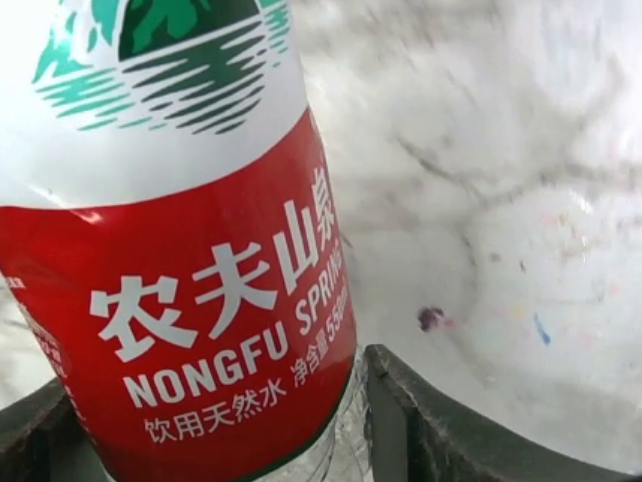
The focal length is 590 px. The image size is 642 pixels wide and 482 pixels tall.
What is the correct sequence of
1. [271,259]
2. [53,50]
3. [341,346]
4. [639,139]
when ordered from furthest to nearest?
[639,139] → [341,346] → [271,259] → [53,50]

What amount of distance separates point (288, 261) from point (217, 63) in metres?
0.03

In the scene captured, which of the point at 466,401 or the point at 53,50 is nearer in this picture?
the point at 53,50

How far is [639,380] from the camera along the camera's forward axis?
0.19 metres

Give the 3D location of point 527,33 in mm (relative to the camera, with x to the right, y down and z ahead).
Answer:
(65, -66, 196)

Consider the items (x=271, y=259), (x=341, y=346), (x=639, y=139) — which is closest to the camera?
(x=271, y=259)

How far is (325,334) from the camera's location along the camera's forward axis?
104 mm

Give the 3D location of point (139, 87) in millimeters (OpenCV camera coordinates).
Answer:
(-23, -19, 74)

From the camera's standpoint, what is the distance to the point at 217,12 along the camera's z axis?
77mm

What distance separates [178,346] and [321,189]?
0.115 ft

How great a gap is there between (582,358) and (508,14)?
0.372ft

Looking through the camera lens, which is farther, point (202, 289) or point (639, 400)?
point (639, 400)

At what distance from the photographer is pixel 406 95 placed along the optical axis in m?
0.21

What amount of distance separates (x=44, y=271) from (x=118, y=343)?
1.5cm

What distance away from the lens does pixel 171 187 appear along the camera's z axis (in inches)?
3.10

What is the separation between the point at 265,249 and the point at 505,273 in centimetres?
13.2

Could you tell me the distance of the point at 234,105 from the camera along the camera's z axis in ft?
0.26

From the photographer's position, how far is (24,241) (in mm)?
79

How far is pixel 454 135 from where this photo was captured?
0.670ft

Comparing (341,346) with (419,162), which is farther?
(419,162)

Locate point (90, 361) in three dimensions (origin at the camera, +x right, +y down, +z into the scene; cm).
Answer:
(-3.6, 1.9, 8.7)

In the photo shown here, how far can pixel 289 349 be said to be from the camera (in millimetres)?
96
